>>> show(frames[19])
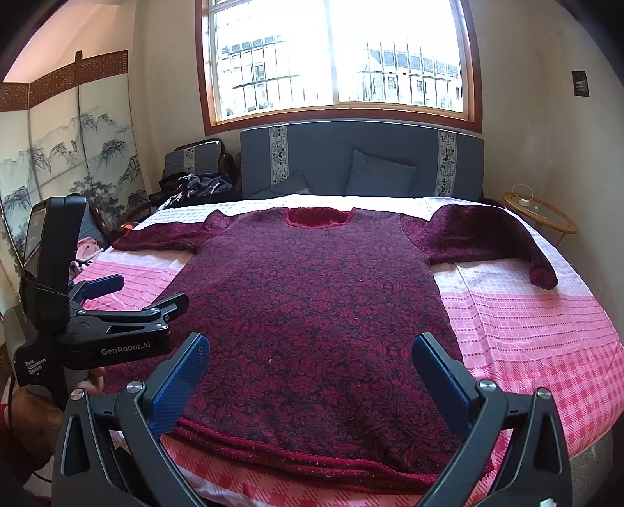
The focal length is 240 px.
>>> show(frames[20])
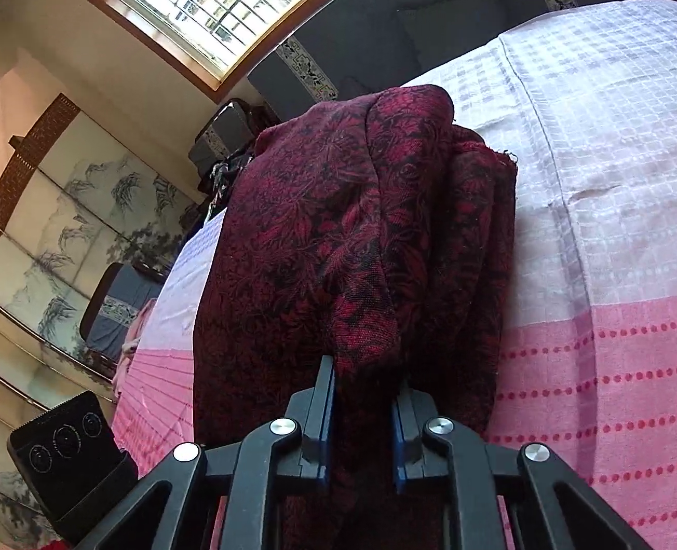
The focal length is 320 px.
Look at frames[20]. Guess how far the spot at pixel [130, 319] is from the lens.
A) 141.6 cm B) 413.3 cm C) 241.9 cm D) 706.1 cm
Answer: A
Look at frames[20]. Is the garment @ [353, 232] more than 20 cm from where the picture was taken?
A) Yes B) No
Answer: B
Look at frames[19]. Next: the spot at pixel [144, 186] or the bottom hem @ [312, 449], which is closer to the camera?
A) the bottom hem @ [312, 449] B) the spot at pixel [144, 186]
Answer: A
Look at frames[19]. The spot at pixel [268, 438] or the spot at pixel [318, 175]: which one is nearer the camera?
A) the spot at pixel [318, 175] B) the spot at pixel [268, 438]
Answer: B
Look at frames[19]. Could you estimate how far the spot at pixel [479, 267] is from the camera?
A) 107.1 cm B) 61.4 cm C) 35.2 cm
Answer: C
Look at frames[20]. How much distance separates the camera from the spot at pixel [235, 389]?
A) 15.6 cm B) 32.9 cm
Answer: A
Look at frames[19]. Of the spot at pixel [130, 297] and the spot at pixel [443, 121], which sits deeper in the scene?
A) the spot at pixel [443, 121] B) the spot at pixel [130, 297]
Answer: A
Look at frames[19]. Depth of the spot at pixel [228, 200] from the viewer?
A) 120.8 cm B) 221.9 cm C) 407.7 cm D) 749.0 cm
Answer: A
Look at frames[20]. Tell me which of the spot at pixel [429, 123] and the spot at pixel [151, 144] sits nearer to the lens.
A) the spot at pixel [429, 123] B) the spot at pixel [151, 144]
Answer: A
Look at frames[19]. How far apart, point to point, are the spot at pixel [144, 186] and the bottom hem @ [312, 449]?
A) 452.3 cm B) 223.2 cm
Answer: B
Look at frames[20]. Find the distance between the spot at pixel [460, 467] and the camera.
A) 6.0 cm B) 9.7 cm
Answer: A
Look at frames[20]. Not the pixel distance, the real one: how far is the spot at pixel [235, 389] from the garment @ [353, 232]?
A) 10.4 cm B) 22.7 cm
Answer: A
